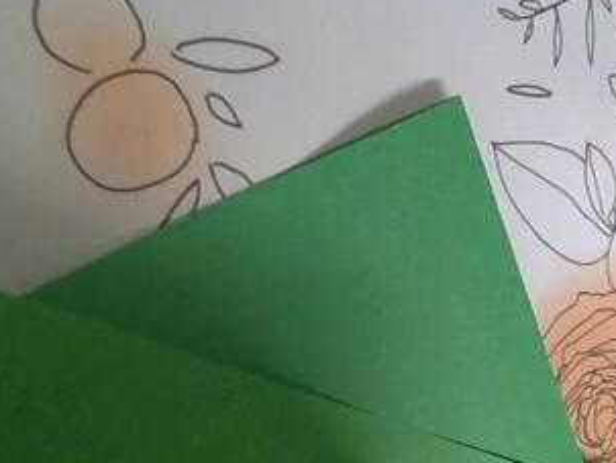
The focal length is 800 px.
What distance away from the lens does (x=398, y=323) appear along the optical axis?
0.092 m

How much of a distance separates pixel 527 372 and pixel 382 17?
0.157 ft

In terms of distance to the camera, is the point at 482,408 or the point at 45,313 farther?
the point at 482,408

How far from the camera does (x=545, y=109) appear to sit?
0.105 metres

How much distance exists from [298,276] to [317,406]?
0.014m

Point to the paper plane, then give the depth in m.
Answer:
(141, 427), 0.077 m

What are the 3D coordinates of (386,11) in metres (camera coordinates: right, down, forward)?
(0.009, -0.025, 0.093)

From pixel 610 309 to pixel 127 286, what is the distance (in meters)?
0.070

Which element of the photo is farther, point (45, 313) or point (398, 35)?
point (398, 35)

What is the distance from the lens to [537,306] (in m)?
0.105

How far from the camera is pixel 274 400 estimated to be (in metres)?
0.084

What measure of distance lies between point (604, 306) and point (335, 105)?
5.2cm

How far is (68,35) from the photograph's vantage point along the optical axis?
76 millimetres

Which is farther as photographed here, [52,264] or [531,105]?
[531,105]

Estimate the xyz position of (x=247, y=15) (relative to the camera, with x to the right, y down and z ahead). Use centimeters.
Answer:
(-0.6, -2.2, 8.5)

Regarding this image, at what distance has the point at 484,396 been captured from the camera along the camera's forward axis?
98mm

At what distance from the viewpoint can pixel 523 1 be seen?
0.339ft

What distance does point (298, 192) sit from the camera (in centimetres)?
8.7
